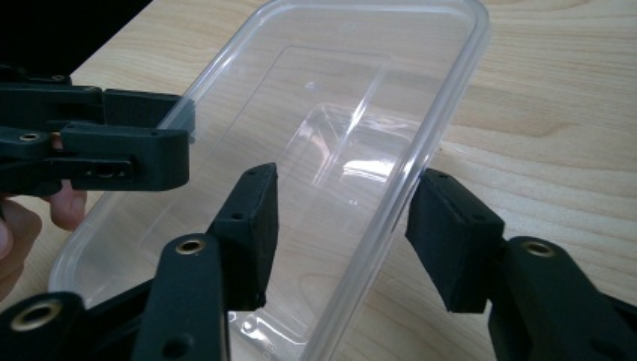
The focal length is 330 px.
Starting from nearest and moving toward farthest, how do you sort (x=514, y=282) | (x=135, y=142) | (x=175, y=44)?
(x=514, y=282)
(x=135, y=142)
(x=175, y=44)

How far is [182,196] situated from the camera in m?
0.196

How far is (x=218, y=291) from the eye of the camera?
0.190 ft

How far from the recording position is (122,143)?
0.094 metres

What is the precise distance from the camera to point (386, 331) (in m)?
0.135

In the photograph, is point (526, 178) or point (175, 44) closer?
point (526, 178)

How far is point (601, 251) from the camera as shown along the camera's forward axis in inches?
4.93

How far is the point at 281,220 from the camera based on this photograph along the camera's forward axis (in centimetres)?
17.9

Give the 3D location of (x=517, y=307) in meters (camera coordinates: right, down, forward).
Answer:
(0.040, 0.026, 0.065)

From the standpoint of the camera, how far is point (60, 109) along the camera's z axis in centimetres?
14.0

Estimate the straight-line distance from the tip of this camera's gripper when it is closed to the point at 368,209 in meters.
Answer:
0.057

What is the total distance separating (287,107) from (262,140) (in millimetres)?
30

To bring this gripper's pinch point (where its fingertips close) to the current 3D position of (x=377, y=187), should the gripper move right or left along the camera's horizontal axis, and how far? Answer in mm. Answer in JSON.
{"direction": "right", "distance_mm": 22}

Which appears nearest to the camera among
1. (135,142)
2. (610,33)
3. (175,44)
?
(135,142)

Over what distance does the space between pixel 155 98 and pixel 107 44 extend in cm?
33.2

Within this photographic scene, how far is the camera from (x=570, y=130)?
0.154 meters

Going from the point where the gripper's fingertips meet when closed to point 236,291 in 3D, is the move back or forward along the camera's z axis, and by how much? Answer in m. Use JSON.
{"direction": "back", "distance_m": 0.035}

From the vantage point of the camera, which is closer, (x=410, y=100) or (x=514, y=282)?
(x=514, y=282)

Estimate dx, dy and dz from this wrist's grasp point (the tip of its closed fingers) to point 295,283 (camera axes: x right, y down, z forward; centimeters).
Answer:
(-2.0, 4.4, 4.6)

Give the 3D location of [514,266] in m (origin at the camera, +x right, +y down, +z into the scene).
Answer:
(0.040, 0.018, 0.066)

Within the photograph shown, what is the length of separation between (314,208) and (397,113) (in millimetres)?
74

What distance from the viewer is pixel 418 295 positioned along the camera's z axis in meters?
0.138

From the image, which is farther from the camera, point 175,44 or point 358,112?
point 175,44

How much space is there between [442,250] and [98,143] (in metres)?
0.099

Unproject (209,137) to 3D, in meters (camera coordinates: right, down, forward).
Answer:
(-0.073, -0.029, 0.221)

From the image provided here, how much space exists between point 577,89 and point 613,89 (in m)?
0.014

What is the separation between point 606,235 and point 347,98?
0.476 feet
